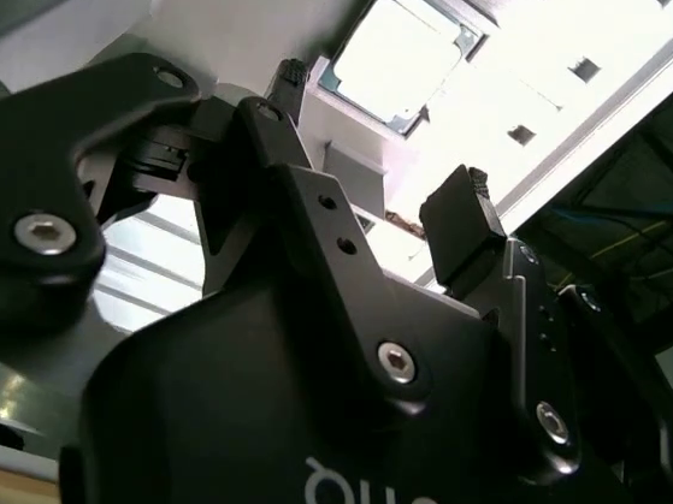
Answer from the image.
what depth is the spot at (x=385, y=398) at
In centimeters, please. 6.5
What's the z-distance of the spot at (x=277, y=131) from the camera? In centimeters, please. 10.9
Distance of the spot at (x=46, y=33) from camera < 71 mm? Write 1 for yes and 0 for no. 0
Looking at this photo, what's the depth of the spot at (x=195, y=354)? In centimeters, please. 6.5
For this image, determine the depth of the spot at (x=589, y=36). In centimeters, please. 20.6
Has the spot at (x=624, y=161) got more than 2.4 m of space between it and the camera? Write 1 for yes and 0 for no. 0
